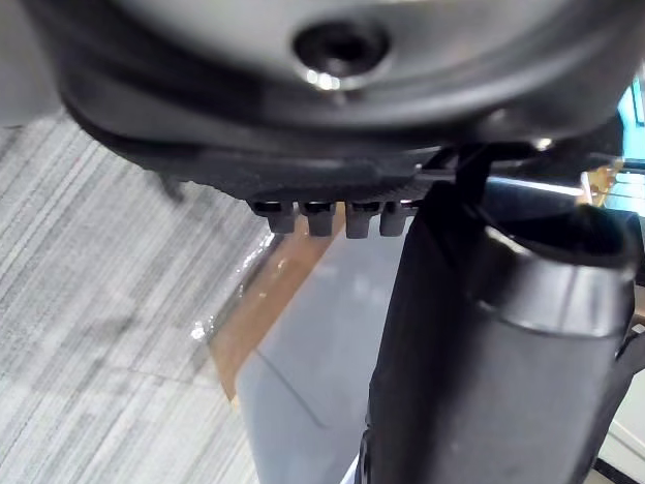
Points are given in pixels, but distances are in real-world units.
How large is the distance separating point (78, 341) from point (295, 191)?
701 mm

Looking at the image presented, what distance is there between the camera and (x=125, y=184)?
56.7 cm

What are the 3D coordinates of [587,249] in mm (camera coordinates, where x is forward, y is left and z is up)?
(42, -38, -1)

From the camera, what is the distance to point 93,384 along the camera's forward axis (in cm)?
62.1

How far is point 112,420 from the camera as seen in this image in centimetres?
65.8

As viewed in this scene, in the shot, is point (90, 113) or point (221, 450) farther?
point (221, 450)

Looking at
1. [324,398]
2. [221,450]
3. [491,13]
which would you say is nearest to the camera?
[491,13]

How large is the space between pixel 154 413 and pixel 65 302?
31.8 centimetres

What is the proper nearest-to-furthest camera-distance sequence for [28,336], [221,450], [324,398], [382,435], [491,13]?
1. [491,13]
2. [382,435]
3. [324,398]
4. [28,336]
5. [221,450]

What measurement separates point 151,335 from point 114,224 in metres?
0.24

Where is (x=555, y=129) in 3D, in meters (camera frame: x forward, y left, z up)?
(0.046, -0.035, 0.017)

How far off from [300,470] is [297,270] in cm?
33.7

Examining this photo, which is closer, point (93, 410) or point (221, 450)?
point (93, 410)

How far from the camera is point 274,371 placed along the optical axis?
49.2cm

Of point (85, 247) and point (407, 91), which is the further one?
point (85, 247)

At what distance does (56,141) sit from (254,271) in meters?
0.41

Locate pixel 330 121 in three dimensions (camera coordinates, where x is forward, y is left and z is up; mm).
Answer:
(48, -1, 18)

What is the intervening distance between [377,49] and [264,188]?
45mm

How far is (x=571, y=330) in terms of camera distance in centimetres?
3.9

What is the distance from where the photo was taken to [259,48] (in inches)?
1.67

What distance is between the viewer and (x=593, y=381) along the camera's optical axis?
0.04m

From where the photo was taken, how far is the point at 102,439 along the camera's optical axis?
65.7 cm

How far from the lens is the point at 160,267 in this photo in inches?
24.75
